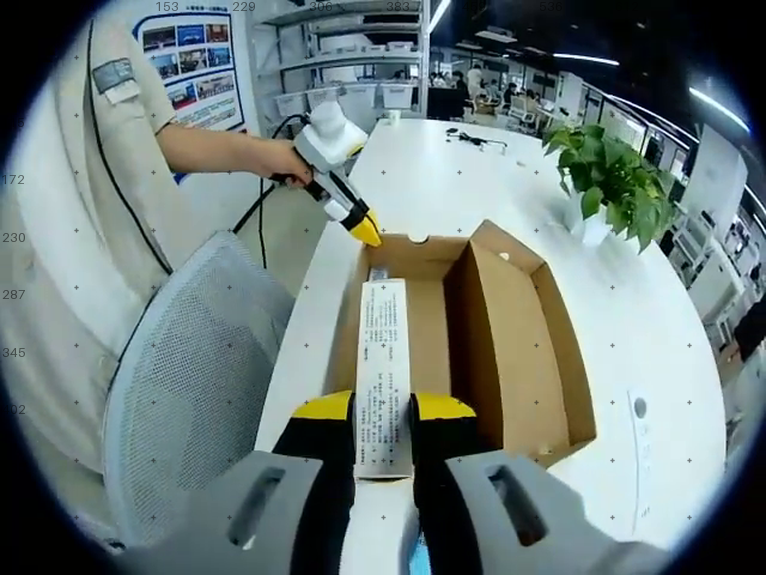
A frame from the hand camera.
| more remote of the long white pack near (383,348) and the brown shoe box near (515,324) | the brown shoe box |
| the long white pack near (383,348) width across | 2.7 centimetres |
